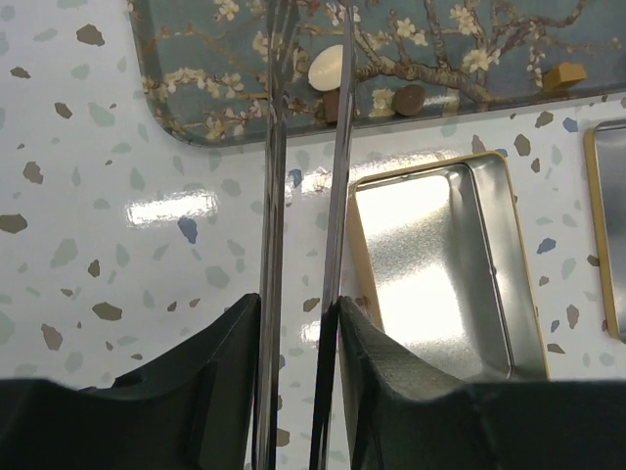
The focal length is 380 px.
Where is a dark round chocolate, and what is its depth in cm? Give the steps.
Pixel: (407, 103)
Opposite edges: (392, 100), (424, 100)
Size in the image = 424 - 392 = 32 px
Real size ~ 2.4 cm
Distance from the camera = focal length * real size / size in the image = 380 * 2.4 / 32 = 28.5 cm
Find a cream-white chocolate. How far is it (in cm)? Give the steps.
Pixel: (325, 70)
Opposite edges: (325, 49), (325, 91)
Size in the image = 91 - 49 = 42 px
Real size ~ 3.1 cm
Distance from the camera = focal length * real size / size in the image = 380 * 3.1 / 42 = 28.0 cm
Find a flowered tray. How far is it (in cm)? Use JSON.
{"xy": [479, 54], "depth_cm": 31.1}
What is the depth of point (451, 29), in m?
0.306
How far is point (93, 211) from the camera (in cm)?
27.9
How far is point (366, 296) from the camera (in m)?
0.299
